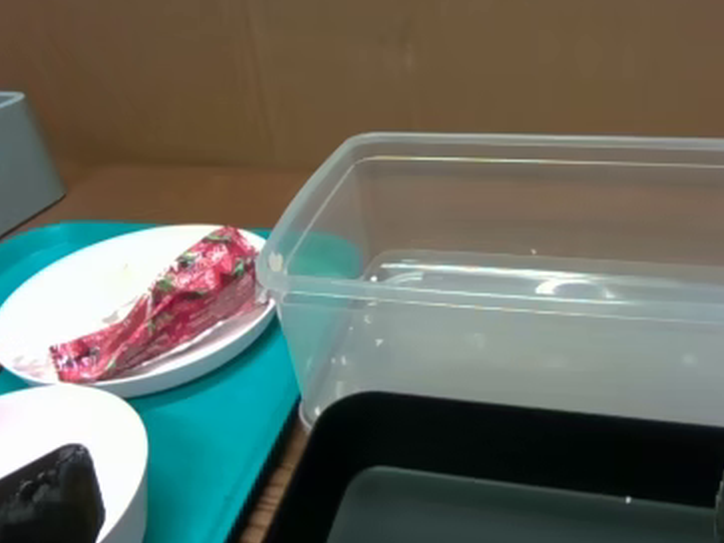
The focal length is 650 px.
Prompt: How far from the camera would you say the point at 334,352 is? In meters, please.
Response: 0.315 meters

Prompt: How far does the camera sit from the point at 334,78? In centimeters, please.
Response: 61.2 centimeters

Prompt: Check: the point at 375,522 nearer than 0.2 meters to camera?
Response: no

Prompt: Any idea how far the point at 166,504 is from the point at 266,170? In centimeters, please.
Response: 42.4 centimeters

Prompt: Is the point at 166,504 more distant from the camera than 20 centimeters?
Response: yes

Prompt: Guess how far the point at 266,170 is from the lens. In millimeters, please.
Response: 685 millimeters

